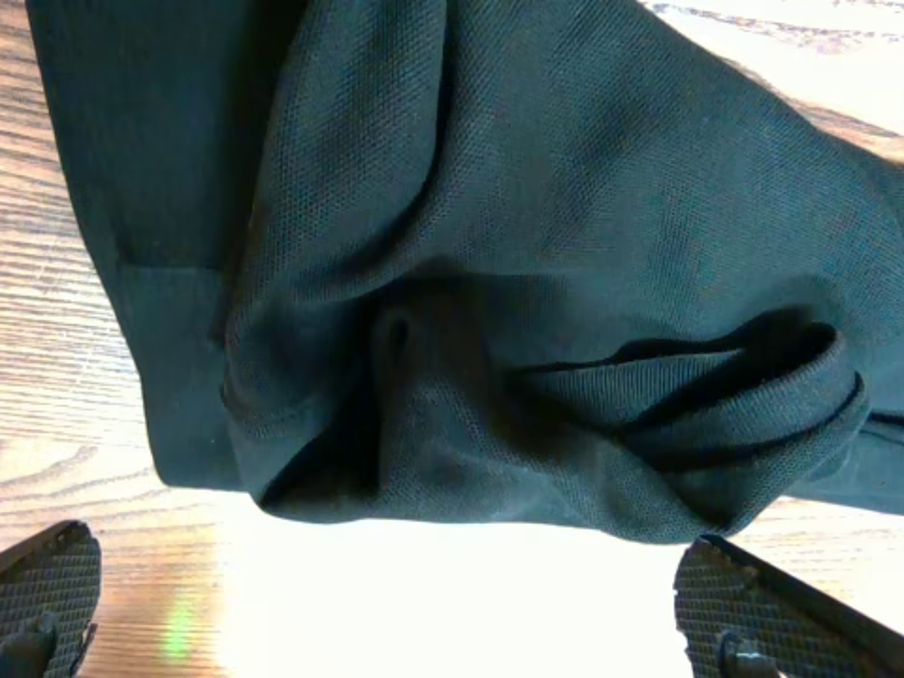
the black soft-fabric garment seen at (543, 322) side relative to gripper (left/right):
right
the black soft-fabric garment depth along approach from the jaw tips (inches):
3.3
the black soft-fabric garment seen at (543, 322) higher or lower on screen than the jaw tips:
higher
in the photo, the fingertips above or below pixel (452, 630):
above
